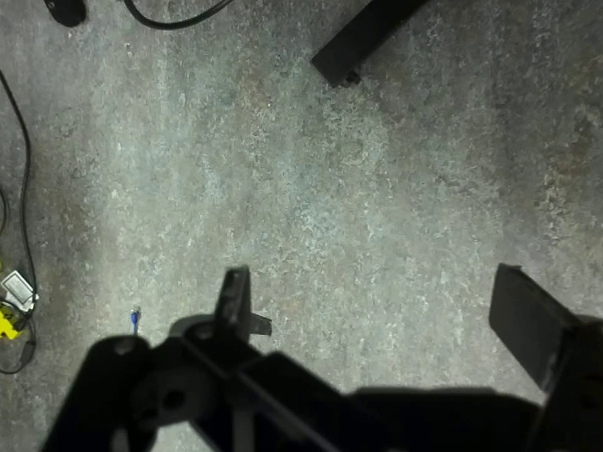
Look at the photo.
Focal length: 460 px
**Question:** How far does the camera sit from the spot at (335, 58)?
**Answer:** That's 860 millimetres.

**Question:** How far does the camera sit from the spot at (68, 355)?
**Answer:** That's 1152 millimetres.

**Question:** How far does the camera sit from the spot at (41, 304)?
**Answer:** That's 1156 millimetres.

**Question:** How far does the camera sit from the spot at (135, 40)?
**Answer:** That's 1034 millimetres.

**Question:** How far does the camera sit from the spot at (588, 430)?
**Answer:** That's 78 millimetres.

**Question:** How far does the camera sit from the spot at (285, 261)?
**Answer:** That's 1000 millimetres.

